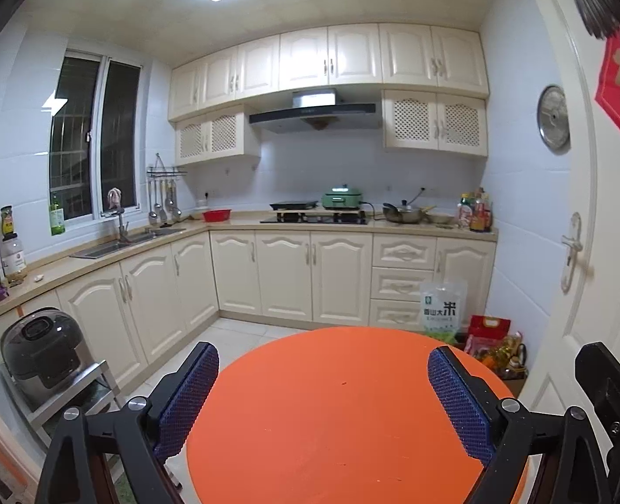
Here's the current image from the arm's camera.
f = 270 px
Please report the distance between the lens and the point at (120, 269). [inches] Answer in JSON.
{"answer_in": 49.8}

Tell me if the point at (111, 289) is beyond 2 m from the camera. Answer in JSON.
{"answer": false}

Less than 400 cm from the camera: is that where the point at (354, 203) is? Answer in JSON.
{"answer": true}

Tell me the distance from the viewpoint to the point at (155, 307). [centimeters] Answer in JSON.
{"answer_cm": 149.9}

